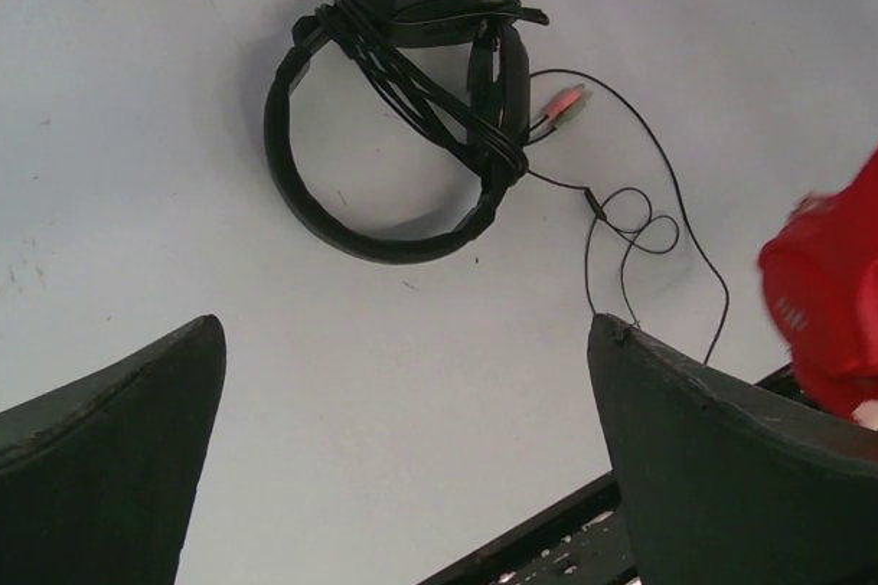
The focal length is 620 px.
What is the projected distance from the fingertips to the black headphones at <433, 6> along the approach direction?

Approximately 26.5 centimetres.

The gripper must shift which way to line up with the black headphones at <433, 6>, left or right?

Right.

